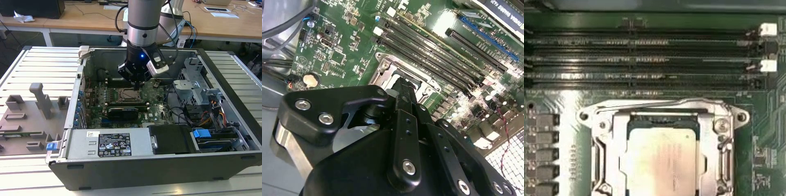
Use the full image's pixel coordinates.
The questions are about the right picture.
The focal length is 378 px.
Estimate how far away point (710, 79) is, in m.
0.225
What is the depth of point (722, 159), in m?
0.220
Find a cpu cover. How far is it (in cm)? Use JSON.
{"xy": [719, 160], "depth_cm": 22.0}
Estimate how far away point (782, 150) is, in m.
0.227
